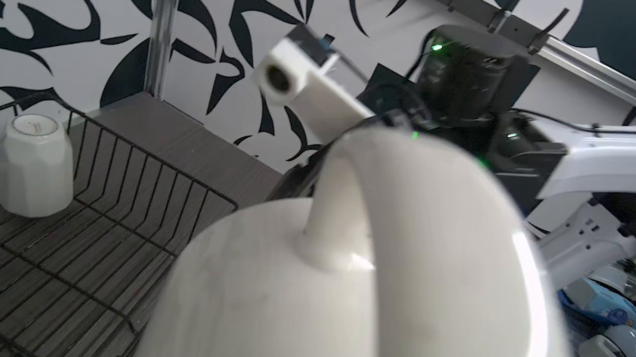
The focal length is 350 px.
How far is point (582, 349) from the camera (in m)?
0.748
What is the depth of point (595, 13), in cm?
56.8
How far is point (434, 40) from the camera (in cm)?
25.3
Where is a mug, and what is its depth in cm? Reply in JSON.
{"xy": [34, 145], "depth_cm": 42.5}
